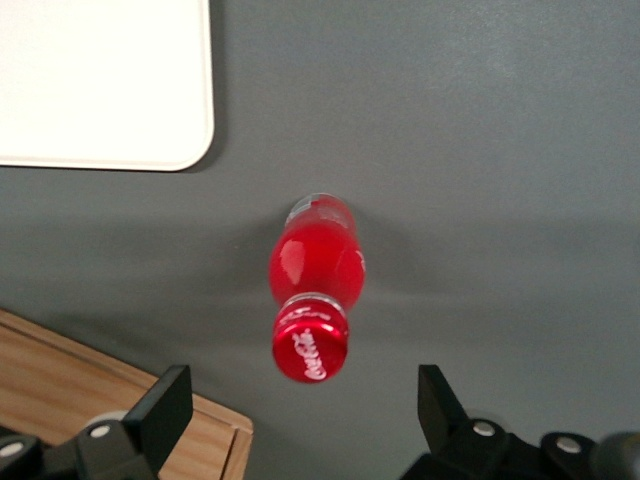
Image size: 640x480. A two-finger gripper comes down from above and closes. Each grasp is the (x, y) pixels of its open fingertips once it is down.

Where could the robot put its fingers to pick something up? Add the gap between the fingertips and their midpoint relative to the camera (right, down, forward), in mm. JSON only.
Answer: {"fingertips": [[252, 310], [371, 314]], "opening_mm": 49, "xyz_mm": [-5, 30, 161]}

